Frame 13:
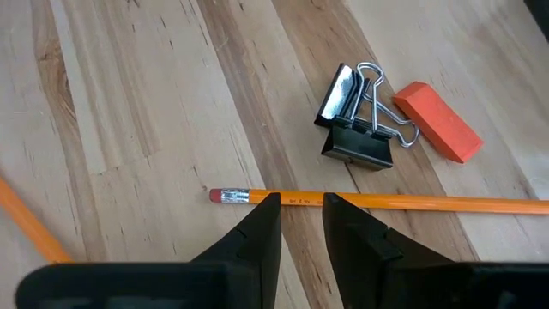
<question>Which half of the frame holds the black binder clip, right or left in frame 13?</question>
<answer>right</answer>
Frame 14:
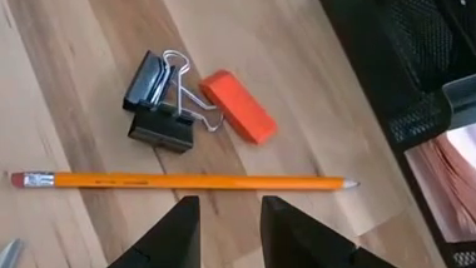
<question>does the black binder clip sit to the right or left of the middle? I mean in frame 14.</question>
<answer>left</answer>
